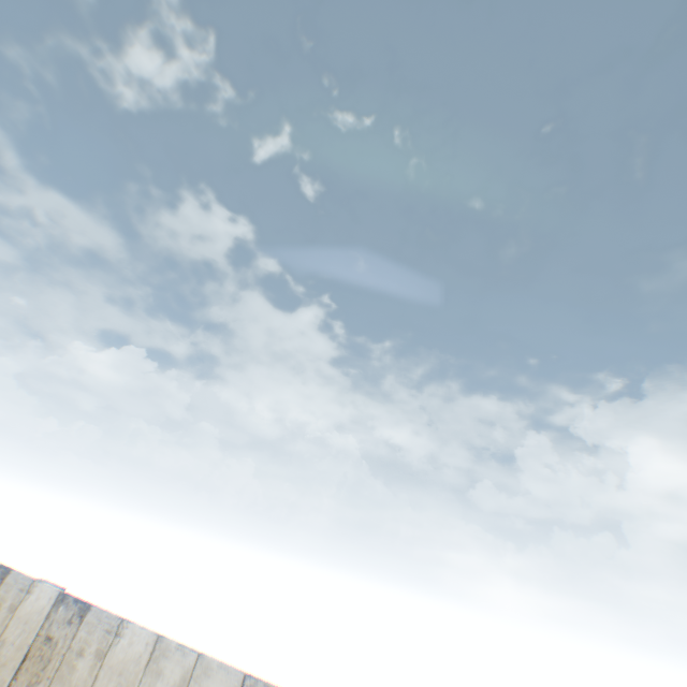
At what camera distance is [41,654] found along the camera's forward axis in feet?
27.6

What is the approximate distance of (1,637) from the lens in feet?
29.6

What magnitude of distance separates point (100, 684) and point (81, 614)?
5.90 feet

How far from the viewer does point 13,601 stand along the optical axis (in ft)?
31.3

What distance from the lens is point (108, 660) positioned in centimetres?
784

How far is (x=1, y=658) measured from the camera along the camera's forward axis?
8.67m

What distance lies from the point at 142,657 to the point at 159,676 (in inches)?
25.9

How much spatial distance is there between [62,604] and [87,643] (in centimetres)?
150

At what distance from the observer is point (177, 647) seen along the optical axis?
755 cm

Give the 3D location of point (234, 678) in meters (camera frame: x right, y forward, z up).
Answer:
(-2.19, 6.89, -6.73)

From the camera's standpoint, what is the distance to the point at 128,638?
26.2 feet

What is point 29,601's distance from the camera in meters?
9.37

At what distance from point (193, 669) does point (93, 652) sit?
2.86 metres

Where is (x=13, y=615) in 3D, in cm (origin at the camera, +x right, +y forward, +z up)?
(-891, 927, -735)

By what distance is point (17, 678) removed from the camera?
27.1ft

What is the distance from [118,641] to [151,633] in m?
0.91

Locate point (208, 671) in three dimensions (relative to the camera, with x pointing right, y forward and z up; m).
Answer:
(-2.79, 7.11, -6.78)

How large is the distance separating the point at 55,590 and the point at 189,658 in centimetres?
492
